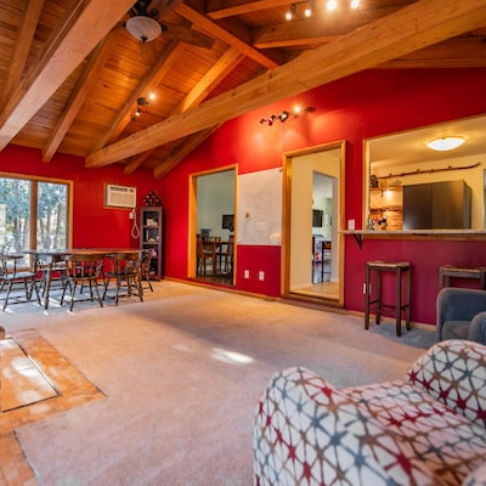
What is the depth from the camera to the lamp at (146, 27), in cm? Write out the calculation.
Edges: (125, 27), (162, 27)
Actual span across the line of sight: about 32.7 cm
Apparent span = 162 - 125 = 37 px
Focal length: about 320 px
Depth = focal length * actual span / apparent span = 320 * 32.7 / 37 = 282.8 cm
